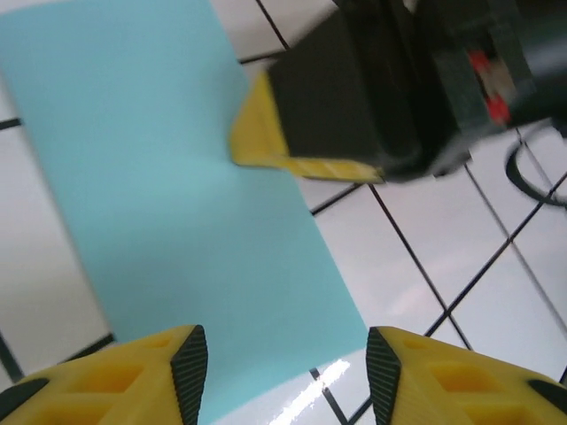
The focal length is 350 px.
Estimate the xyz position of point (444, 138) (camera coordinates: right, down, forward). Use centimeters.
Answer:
(4.9, -2.3, 10.5)

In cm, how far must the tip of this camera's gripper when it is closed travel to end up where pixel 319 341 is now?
9.1

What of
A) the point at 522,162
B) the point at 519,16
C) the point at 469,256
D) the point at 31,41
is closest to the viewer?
the point at 519,16

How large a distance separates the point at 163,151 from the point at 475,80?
5.26 inches

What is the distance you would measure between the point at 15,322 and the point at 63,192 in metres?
0.054

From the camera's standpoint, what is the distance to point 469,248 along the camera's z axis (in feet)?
0.826

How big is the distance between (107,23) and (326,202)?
150 mm

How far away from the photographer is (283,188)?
0.187 meters

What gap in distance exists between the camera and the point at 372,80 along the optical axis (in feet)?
0.395

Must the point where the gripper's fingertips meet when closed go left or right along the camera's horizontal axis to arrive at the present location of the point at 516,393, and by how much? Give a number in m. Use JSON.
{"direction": "right", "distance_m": 0.039}

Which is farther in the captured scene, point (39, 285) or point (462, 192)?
point (462, 192)

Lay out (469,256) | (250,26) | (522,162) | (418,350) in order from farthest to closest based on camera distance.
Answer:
(522,162)
(469,256)
(250,26)
(418,350)

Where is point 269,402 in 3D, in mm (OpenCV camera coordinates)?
(-6, 87, 161)

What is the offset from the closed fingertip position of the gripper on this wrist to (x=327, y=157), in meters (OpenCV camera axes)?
(0.014, -0.054, 0.029)

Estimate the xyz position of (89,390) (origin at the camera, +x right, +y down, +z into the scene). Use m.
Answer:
(-0.037, 0.034, 0.066)

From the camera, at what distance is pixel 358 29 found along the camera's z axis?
0.124 m

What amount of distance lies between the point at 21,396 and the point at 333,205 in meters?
0.172

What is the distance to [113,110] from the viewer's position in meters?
0.167

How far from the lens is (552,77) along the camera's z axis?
108 mm

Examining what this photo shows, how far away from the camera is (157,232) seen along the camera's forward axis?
160 mm

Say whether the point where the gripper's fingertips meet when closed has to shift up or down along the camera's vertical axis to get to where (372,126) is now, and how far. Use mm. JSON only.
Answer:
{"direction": "up", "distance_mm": 64}

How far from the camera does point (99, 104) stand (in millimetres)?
165

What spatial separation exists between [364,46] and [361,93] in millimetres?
19

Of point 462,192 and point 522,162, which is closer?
point 462,192

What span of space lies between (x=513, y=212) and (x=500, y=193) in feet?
0.063

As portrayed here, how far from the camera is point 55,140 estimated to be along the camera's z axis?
0.154 meters

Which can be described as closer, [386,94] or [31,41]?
[386,94]
